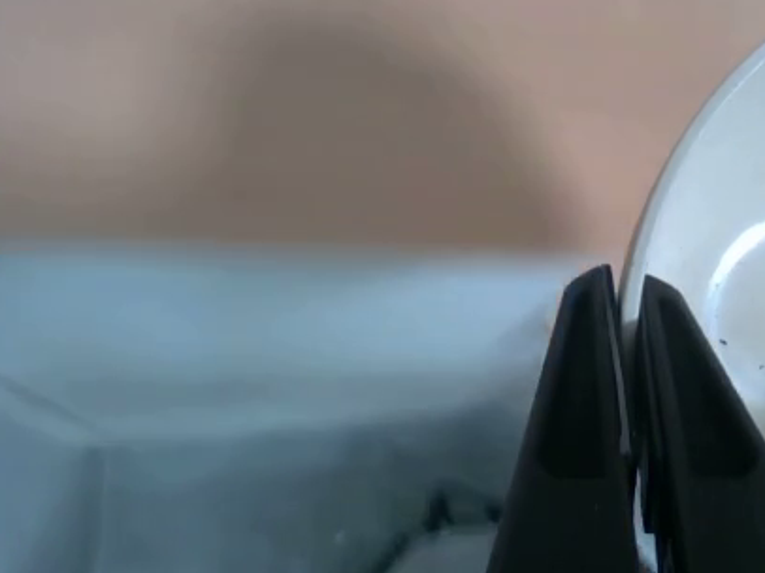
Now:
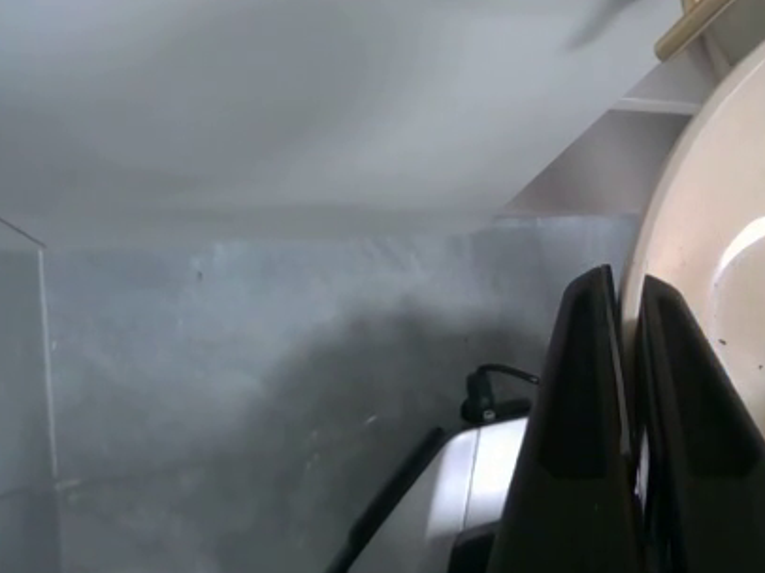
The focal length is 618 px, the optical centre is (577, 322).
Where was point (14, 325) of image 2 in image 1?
[91, 465]
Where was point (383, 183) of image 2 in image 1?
[375, 389]
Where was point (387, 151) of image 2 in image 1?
[378, 383]
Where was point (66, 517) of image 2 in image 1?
out of view
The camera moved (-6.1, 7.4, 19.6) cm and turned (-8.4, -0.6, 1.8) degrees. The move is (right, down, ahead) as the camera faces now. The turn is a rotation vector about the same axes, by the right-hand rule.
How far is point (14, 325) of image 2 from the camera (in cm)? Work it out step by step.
In image 1: (91, 465)
Lens distortion: too large to triangulate
Depth by eye ≈ 52.3 cm
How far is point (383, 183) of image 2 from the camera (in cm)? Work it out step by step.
In image 1: (375, 389)
Lens distortion: small
Without the rotation = (375, 389) rotated by (8.4, 0.6, -1.8) degrees = (384, 304)
Disparity in y = 304 - 183 = 121 px
Pixels from centre = 304 - 322 = -18 px
Depth = (focal length × move down - pixels from centre × move ahead) / disparity = (618 × 7.4 - (-18) × 19.6) / 121 = (4573.2 - (-352.8)) / 121 = 4926 / 121 = 40.7 cm
